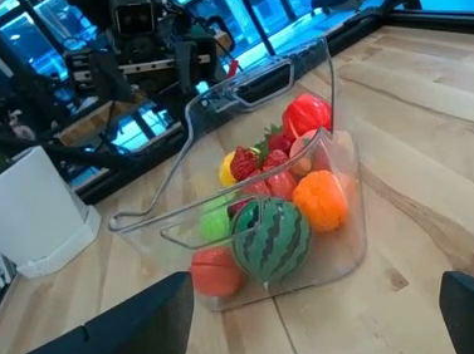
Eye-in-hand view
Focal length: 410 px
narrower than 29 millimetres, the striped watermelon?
No.
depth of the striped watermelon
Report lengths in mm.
Roughly 289 millimetres.
